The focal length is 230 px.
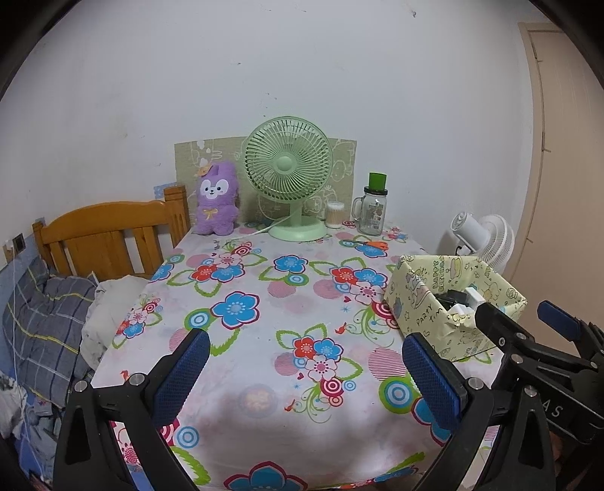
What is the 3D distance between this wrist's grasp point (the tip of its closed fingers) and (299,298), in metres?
0.281

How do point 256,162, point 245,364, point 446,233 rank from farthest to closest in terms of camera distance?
1. point 446,233
2. point 256,162
3. point 245,364

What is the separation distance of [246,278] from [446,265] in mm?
385

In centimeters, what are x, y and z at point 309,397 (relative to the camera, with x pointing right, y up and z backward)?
(0.5, -15.7, -24.1)

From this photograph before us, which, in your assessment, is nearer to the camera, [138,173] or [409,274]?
[409,274]

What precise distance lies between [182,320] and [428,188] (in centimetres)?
90.1

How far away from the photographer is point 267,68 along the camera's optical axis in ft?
1.714

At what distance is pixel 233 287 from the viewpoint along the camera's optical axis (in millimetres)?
429

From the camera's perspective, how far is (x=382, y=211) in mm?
655

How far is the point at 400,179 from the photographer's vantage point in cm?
75.5

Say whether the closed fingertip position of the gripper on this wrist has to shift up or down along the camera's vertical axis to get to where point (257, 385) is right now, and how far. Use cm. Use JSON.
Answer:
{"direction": "down", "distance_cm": 11.4}

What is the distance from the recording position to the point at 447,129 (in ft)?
2.187

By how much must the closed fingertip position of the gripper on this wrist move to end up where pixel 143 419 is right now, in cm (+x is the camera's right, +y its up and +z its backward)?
(-4.8, -1.1, 8.6)

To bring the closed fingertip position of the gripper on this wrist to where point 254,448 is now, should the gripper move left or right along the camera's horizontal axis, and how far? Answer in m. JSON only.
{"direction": "left", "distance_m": 0.052}

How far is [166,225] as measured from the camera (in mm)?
708

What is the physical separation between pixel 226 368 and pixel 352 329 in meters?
0.195

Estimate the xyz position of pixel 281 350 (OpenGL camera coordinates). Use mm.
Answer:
(-32, -119, -304)

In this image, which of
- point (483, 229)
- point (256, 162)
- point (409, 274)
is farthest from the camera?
point (483, 229)

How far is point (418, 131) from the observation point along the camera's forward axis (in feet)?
2.196

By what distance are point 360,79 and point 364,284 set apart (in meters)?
0.658

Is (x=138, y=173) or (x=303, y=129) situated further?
(x=138, y=173)

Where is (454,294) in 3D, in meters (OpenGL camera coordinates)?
(0.268, -0.055, -0.351)

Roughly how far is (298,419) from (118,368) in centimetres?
26.6

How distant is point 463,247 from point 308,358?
0.791 m

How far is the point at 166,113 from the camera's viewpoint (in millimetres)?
538

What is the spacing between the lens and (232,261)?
0.519 metres
